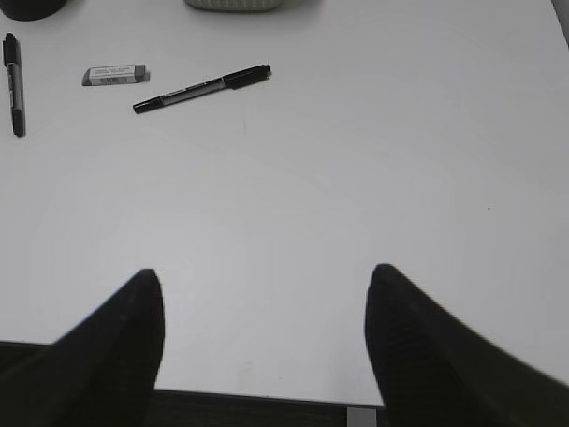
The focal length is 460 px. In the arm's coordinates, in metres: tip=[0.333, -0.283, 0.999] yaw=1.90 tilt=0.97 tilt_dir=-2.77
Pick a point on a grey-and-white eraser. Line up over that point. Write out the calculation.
Grey-and-white eraser: pixel (110, 75)
Where the gripper would land: (279, 413)
Offset right in the image: about -0.157 m
Offset up in the image: about 0.305 m
Image right, in the arm's axes = (cos(yaw), sin(yaw)) = (cos(1.90), sin(1.90)) = (-0.323, 0.946)
Image up, in the arm's axes = (-sin(yaw), cos(yaw)) = (-0.946, -0.323)
Move = offset right * image right + offset up * image up = -0.157 * (-0.323, 0.946) + 0.305 * (-0.946, -0.323) = (-0.238, -0.247) m
New position = tip + move = (0.333, -0.283) + (-0.238, -0.247) = (0.095, -0.530) m
Distance to move = sqrt((-0.238)^2 + (-0.247)^2) = 0.343 m
Lined up already (within 0.02 m)? 0.343 >= 0.02, so no
